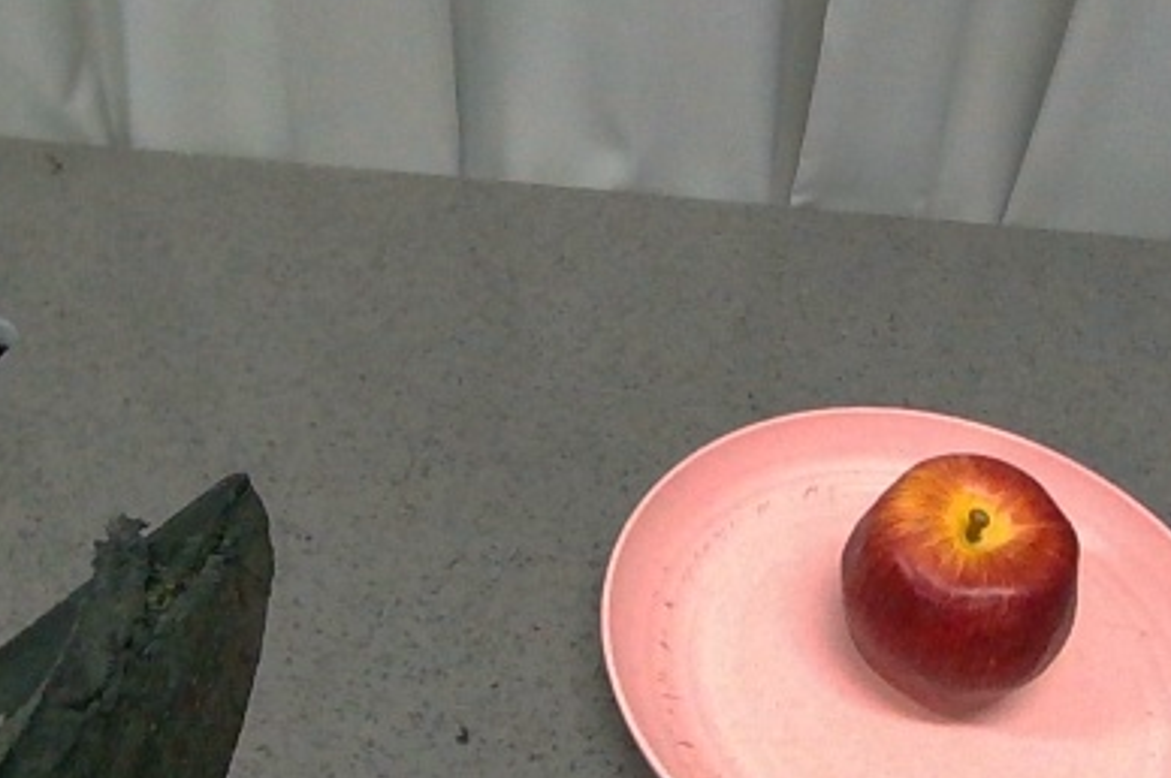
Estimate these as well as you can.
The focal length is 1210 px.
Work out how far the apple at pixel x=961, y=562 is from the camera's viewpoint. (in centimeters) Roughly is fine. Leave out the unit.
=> 39
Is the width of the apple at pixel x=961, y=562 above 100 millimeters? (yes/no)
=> No.
